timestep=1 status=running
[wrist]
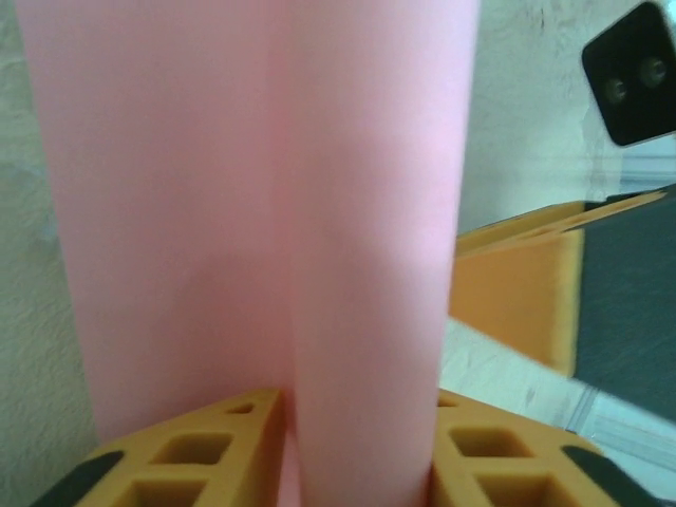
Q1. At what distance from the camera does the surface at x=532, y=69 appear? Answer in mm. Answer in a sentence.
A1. Looking through the camera, the surface at x=532, y=69 is about 215 millimeters away.

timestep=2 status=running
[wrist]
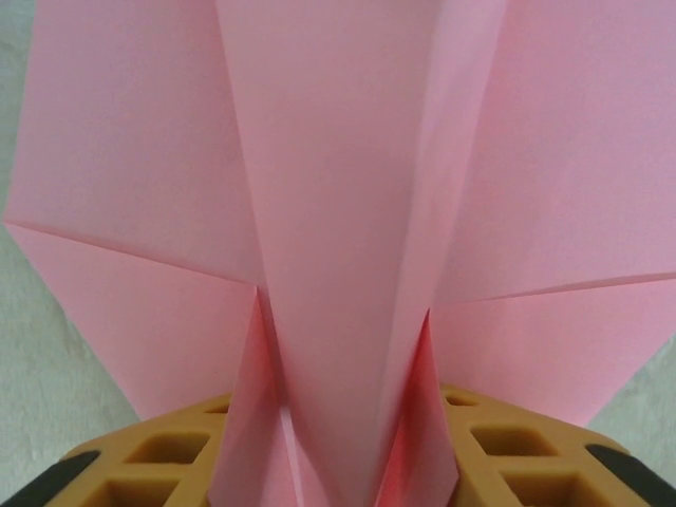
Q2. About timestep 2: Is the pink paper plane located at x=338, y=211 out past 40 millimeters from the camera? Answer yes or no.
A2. yes

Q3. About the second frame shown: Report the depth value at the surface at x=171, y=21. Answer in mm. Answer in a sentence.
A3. The distance between the lens and the surface at x=171, y=21 is 78 millimeters.

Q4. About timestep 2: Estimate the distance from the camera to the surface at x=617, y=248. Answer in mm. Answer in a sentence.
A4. The distance from the camera to the surface at x=617, y=248 is 84 millimeters.

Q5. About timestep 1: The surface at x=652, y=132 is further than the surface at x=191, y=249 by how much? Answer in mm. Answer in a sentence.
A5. Measured from the camera, the surface at x=652, y=132 sits behind the surface at x=191, y=249 by 59 millimeters.

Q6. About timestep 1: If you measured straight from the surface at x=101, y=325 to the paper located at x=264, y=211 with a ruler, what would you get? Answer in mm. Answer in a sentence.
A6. The distance separating the surface at x=101, y=325 and the paper located at x=264, y=211 is roughly 40 millimeters.

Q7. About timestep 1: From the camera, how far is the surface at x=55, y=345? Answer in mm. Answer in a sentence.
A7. Along the camera's viewing axis, the surface at x=55, y=345 is 66 millimeters out.

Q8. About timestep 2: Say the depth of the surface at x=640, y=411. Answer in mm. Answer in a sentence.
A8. The surface at x=640, y=411 has a depth from the camera of 97 millimeters.

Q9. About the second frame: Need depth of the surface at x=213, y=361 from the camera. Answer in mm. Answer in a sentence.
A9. Along the camera's viewing axis, the surface at x=213, y=361 is 86 millimeters out.

